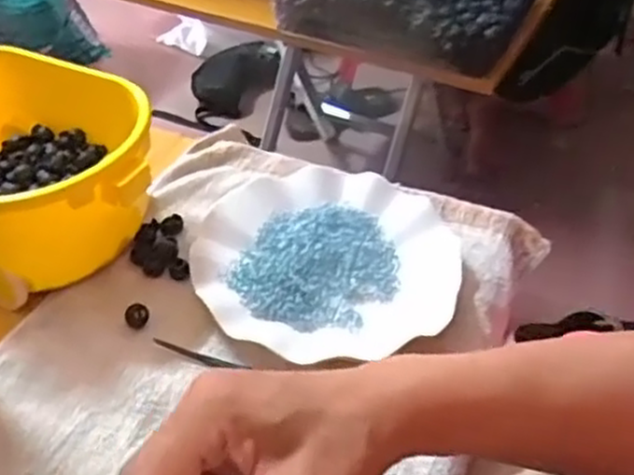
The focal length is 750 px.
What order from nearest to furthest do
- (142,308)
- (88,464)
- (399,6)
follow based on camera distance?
(88,464) < (142,308) < (399,6)

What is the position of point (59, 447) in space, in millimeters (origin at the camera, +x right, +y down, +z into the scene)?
(-149, 120, 442)

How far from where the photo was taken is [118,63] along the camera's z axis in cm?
200.7

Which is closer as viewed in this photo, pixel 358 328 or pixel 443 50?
pixel 358 328

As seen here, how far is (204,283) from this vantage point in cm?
50.3

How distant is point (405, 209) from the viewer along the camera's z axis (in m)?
0.583

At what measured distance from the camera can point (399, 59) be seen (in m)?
0.791

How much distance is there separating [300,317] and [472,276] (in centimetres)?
12.9

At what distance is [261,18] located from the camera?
103.7cm

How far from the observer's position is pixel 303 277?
52.8 cm

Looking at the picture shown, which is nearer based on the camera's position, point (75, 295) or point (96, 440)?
point (96, 440)

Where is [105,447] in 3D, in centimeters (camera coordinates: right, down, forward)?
(-12.2, 11.9, 44.1)

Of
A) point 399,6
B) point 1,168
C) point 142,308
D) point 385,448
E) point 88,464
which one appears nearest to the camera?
point 385,448

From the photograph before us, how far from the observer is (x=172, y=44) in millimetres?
1988

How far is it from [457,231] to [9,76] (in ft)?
1.306

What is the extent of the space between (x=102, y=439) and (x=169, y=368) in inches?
2.31

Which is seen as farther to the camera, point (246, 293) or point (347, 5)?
point (347, 5)

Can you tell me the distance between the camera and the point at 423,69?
79.8cm

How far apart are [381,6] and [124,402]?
49.1 cm

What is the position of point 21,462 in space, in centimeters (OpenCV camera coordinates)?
(-16.8, 12.6, 43.5)

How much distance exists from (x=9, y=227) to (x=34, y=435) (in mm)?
125

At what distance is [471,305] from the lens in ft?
1.702

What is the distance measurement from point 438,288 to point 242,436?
0.784 ft
